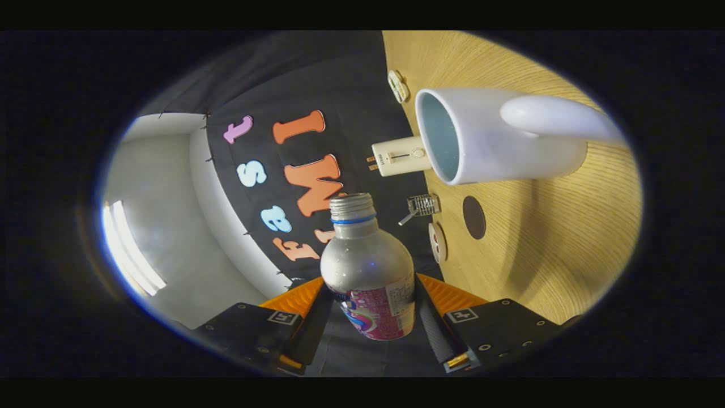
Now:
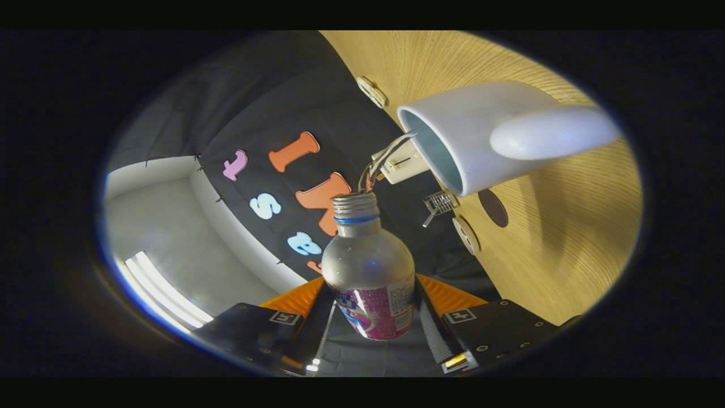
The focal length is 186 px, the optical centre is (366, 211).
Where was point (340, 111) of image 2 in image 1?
[355, 97]
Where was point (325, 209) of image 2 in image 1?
[308, 188]
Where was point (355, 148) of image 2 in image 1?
[359, 135]
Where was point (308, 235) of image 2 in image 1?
[283, 211]
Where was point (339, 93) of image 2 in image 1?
[360, 81]
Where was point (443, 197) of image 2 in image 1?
[427, 200]
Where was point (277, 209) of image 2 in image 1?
[262, 179]
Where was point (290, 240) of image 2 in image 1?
[263, 212]
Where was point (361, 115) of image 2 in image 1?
[373, 106]
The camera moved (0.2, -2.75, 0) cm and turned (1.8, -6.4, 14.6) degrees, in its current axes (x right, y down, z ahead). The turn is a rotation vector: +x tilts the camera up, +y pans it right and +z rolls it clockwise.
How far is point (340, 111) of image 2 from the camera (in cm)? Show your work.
Same point in image 1: (355, 97)
Lens distortion: too large to triangulate
Depth by eye ≈ 74.8 cm
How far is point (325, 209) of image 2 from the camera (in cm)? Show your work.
Same point in image 1: (308, 188)
Lens distortion: small
Corrected for the turn = (308, 188) rotated by (-1.8, 6.4, -14.6) degrees = (327, 207)
Disparity in x = 327 − 325 = 2 px, too small to triangulate
Depth by eye ≈ 104.1 cm
